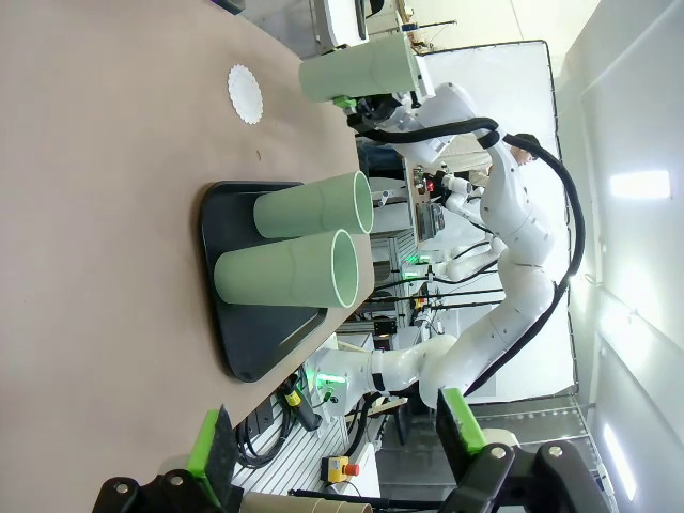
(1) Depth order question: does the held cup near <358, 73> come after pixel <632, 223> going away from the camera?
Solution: No
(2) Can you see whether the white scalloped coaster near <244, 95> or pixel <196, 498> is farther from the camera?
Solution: white scalloped coaster near <244, 95>
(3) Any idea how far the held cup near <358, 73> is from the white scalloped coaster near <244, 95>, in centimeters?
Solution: 18.6
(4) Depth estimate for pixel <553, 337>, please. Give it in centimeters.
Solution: 372.9
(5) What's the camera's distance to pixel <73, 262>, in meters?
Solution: 0.263
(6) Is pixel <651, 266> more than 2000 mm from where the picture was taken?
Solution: Yes
